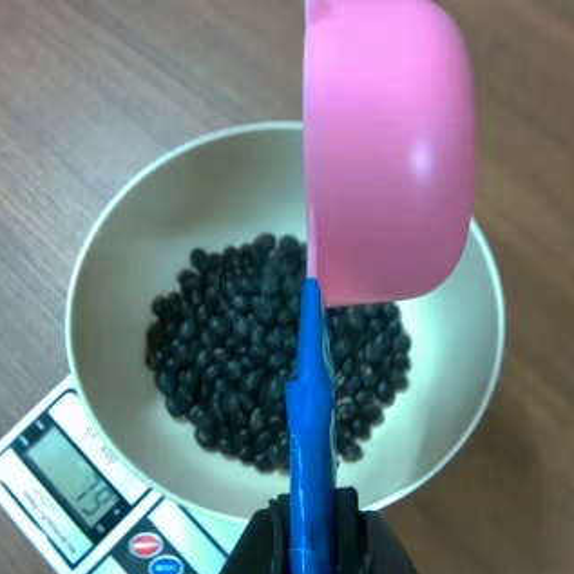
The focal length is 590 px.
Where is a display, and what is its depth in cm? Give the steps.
Location: (69, 473)
Opposite edges: (39, 440), (105, 513)
Span in the image = √((105 - 39)² + (513 - 440)²) = 98 px
Real span ≈ 4.9 cm
Depth = focal length · real span / span in the image = 590 · 4.9 / 98 = 29.5 cm
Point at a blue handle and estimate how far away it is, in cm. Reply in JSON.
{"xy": [312, 388], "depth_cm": 8.8}
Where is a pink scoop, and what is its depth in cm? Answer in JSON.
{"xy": [388, 100], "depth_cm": 11.4}
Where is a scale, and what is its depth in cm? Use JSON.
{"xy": [134, 551], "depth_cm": 27.0}
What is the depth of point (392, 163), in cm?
11.7
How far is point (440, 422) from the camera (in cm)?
24.3
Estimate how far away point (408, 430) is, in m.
0.265
